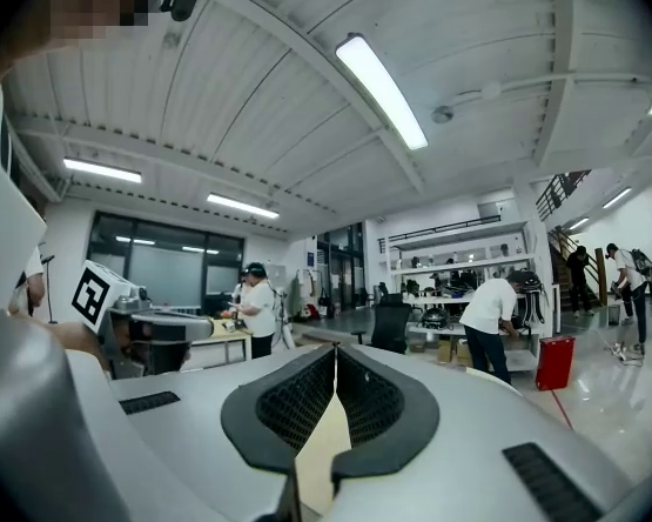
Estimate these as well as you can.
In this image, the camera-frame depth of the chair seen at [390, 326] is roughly 2.025 m.
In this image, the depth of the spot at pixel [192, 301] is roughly 3.332 m.
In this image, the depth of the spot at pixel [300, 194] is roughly 2.941 m.
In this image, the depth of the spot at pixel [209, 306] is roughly 3.542 m.
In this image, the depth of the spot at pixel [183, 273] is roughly 3.325 m.
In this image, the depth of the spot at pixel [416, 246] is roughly 2.583 m.
